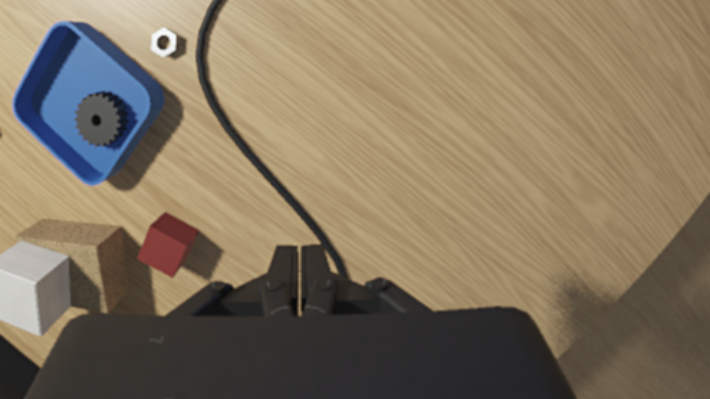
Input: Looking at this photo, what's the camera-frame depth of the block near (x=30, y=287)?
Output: Approximately 28.9 cm.
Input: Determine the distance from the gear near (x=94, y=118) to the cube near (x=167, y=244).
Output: About 11.9 cm.
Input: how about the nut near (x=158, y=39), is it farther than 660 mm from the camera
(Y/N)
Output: N.
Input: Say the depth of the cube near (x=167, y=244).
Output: Approximately 34.7 cm.
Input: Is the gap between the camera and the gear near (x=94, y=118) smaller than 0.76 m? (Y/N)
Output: Y.
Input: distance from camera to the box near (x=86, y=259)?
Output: It's 33.8 cm away.
